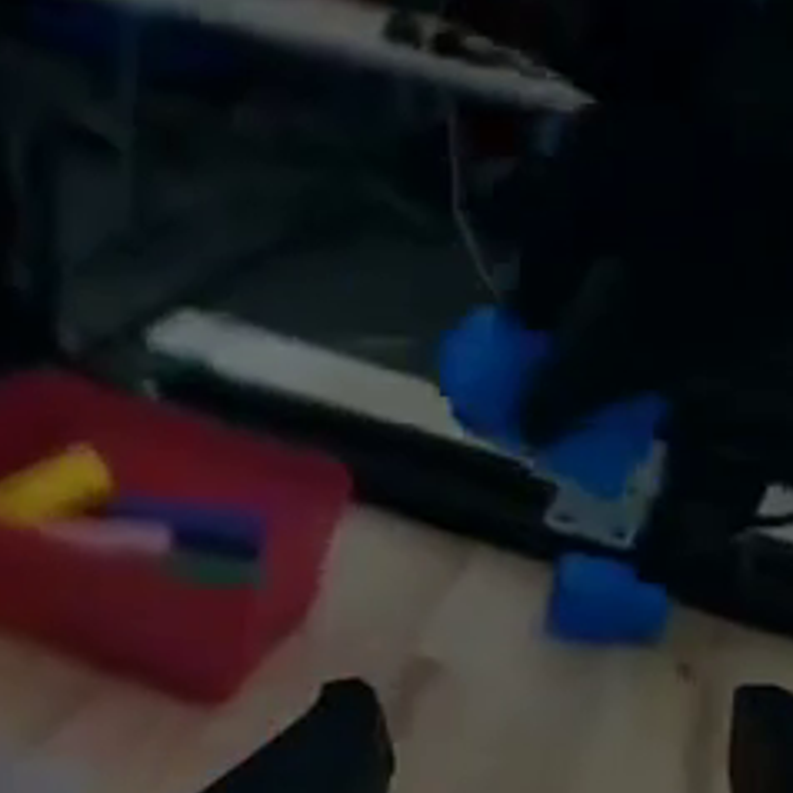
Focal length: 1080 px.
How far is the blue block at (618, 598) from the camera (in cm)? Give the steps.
Physical size ≈ 6.2 cm
Opposite edges: (551, 598), (668, 598)
Size in pixels = 668 − 551 = 117 px
Depth = focal length × physical size ÷ size in pixels = 1080 × 6.2 ÷ 117 = 57.2 cm
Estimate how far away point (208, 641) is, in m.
0.445
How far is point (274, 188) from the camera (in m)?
3.903
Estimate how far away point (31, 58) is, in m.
3.244
